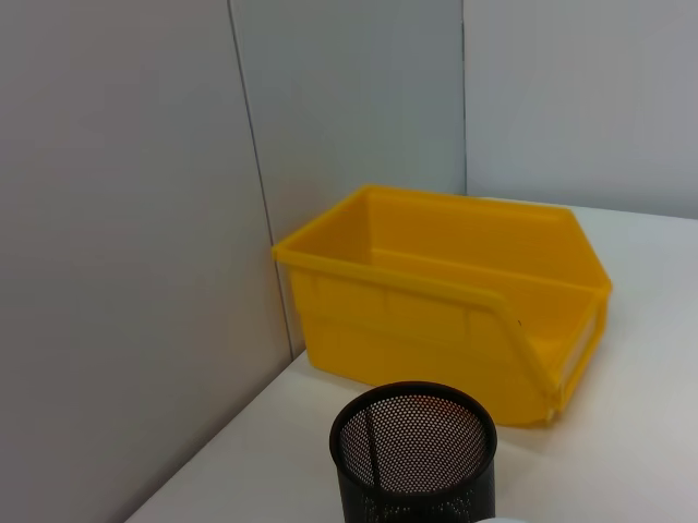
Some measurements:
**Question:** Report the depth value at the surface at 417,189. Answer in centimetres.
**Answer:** Close to 75.1 centimetres.

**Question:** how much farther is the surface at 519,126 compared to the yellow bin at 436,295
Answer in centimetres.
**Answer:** 37.7 centimetres farther.

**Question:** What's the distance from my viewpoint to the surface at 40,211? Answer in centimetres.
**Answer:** Looks like 35.9 centimetres.

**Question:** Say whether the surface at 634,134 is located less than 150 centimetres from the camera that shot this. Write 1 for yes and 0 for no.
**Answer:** 1

